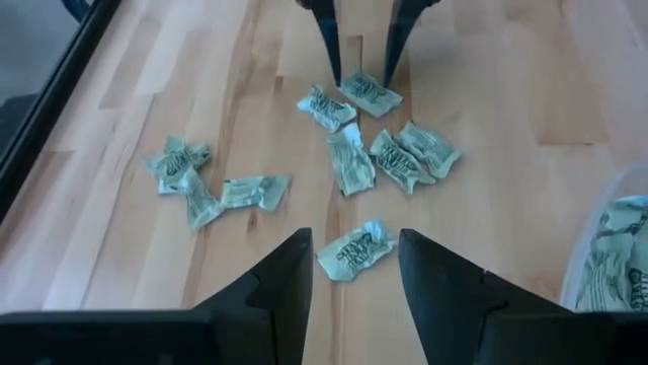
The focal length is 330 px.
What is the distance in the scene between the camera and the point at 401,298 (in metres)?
0.21

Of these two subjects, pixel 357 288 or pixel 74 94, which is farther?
pixel 74 94

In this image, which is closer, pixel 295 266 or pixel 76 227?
pixel 295 266

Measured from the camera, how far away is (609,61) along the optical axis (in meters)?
0.25

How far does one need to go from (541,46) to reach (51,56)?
272.6cm

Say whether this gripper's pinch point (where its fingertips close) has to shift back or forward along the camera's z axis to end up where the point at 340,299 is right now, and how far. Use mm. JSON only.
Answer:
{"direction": "forward", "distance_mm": 110}

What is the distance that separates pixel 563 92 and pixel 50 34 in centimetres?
297.7

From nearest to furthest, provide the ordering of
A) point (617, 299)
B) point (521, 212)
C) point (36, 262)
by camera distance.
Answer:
point (617, 299) < point (521, 212) < point (36, 262)

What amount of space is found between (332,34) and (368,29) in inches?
3.29

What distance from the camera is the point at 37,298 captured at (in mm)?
275

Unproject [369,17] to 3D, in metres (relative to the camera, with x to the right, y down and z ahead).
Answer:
(0.043, -0.173, 0.337)

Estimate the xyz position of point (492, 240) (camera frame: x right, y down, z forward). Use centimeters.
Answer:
(10.9, 3.6, 21.4)

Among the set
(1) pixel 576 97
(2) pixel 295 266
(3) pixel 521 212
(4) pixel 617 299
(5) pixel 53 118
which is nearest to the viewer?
(2) pixel 295 266

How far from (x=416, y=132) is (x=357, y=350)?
0.530ft

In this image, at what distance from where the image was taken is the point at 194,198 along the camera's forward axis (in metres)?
0.27

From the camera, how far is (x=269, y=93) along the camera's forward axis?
0.32 metres

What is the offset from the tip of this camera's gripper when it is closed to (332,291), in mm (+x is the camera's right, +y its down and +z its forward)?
(-6, 53, 114)

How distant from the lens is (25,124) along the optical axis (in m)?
0.36

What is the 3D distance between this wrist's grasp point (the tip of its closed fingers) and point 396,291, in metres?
0.12

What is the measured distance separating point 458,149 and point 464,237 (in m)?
0.07

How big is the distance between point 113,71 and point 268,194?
0.29m

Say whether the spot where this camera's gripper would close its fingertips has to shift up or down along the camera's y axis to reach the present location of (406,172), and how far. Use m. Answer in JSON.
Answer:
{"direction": "up", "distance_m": 0.028}

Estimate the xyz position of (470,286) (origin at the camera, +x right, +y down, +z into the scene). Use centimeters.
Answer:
(2.9, 2.1, 6.7)

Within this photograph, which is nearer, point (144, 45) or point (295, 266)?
point (295, 266)

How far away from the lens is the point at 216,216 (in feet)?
0.88

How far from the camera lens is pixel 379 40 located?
31.9 centimetres

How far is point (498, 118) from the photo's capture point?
0.25 meters
